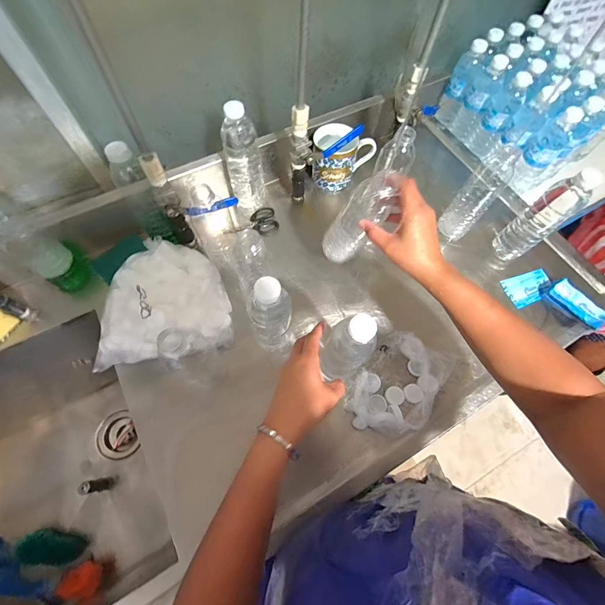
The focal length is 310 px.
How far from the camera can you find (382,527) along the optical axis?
322mm

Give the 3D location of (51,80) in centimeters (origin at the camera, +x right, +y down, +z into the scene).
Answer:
(-36.1, -32.0, 44.8)

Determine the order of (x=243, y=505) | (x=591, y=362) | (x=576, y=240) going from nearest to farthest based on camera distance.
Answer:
(x=243, y=505), (x=576, y=240), (x=591, y=362)

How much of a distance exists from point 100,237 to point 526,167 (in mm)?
948

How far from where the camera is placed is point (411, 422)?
50.8 centimetres

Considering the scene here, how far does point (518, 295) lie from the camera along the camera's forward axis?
2.001 feet

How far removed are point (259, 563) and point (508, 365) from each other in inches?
13.39

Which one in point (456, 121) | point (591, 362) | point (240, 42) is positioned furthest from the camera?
point (591, 362)

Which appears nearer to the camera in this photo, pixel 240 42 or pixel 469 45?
pixel 240 42

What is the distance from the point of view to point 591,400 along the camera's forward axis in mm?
304

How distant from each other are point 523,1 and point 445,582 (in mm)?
1060

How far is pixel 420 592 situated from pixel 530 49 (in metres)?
1.01

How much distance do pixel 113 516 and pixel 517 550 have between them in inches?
38.27

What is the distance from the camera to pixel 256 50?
570mm

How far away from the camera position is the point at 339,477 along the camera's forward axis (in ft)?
1.58

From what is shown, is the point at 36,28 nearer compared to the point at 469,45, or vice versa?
the point at 36,28

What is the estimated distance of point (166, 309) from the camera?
1.610 ft

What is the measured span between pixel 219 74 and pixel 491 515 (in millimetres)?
754

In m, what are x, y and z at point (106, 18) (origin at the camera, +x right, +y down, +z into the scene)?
(-0.315, -0.455, 0.498)

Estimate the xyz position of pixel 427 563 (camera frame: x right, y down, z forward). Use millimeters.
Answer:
(88, 184, 219)

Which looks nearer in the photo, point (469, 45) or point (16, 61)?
point (16, 61)

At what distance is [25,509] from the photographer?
0.83m

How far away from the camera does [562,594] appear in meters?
0.18
